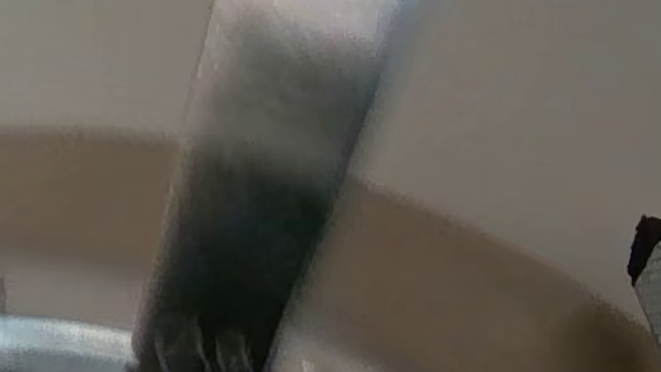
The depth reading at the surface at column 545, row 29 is 0.170 metres.
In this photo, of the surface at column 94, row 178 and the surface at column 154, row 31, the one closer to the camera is the surface at column 94, row 178.
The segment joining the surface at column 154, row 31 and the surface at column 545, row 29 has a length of 0.076 metres.
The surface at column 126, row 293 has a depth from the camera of 0.123 metres.
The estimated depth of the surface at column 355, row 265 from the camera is 0.133 metres.
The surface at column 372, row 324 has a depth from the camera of 0.126 metres.
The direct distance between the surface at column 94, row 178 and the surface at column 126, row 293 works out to 0.024 metres.
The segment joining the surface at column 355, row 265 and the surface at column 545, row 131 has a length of 0.047 metres.
